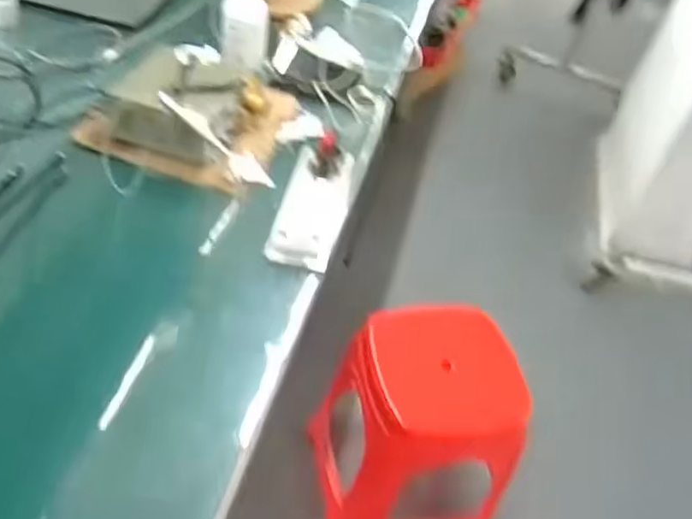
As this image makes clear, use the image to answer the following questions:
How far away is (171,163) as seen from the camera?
1.048 m

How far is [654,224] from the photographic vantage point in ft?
6.360

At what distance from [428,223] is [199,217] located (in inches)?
64.46

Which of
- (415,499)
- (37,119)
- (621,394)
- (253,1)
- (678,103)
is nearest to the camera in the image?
(37,119)

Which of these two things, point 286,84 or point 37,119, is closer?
point 37,119

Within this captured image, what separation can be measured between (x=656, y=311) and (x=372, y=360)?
1.444 m

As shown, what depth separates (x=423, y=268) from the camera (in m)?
2.828

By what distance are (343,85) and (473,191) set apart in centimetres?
153.9

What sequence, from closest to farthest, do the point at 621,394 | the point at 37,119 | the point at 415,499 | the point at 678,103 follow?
the point at 37,119, the point at 415,499, the point at 678,103, the point at 621,394

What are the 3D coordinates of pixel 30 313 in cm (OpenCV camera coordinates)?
(-49.1, 8.4, 102.8)

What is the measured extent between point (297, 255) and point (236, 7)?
0.547 meters

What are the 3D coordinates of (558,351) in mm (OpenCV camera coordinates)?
(776, 340, 2584)

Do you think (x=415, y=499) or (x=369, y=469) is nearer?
(x=369, y=469)

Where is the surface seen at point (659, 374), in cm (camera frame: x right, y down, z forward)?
(101.3, 37.6, 231.0)

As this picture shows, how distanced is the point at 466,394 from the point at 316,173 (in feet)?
1.691

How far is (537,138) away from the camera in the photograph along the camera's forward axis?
255.0 centimetres

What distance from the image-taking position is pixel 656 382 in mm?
2334

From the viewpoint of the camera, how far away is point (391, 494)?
1254 mm

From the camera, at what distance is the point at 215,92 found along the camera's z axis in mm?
1060

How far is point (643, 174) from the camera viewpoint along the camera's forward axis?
1.965 meters

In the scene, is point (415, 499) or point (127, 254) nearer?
point (127, 254)

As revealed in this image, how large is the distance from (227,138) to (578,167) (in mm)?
1722

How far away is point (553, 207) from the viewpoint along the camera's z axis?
2.540m
